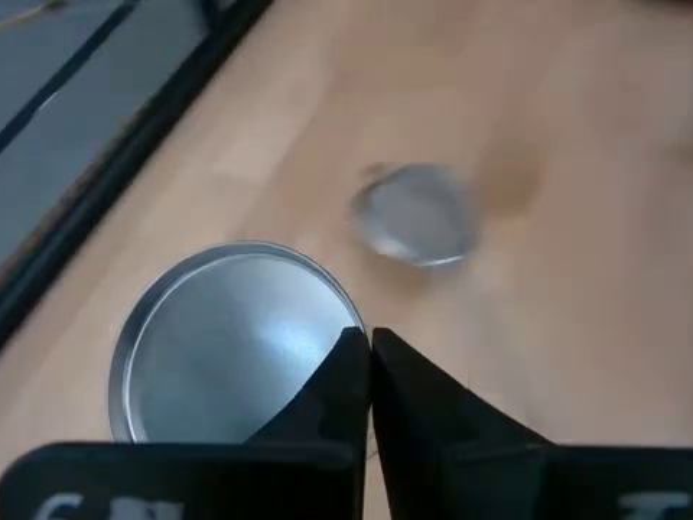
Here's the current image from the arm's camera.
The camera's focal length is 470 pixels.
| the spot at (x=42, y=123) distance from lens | 5 feet |
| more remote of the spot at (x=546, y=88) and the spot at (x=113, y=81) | the spot at (x=113, y=81) |
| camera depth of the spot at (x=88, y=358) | 1 foot |
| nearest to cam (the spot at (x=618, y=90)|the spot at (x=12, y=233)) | the spot at (x=618, y=90) |
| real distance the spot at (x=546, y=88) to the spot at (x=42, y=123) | 5 feet |
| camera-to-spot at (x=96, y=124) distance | 5 feet |
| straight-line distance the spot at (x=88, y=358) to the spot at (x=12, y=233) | 4 feet |
